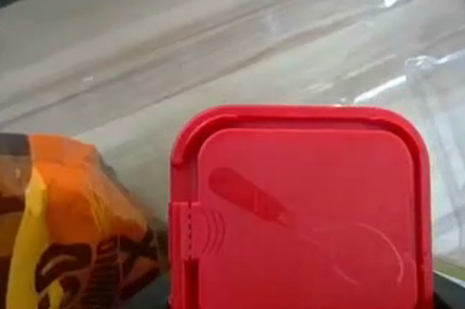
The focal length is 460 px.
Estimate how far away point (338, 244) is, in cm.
7.9
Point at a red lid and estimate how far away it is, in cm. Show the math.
Position in the image: (301, 302)
Opposite edges: (172, 281), (430, 276)
Size in the image = sqrt((430 - 172)^2 + (281 - 276)^2) = 258 px
Real size: about 4.5 cm
Depth = focal length * real size / size in the image = 460 * 4.5 / 258 = 8.0 cm
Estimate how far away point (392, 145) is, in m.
0.081
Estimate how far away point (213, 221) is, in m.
0.077
